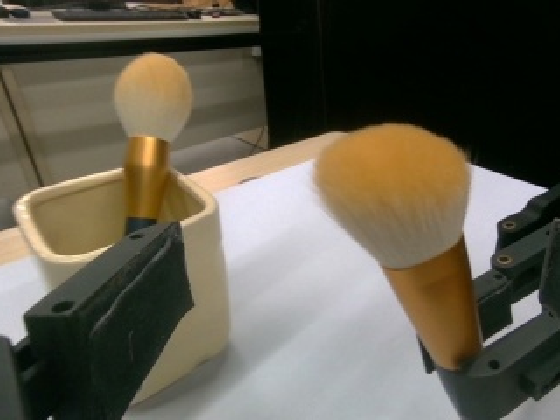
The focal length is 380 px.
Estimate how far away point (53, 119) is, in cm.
121.1
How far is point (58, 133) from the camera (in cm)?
123.8
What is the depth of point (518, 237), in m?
0.158
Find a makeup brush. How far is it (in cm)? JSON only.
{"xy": [154, 97], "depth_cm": 20.5}
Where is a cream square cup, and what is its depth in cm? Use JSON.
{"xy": [69, 214], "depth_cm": 21.3}
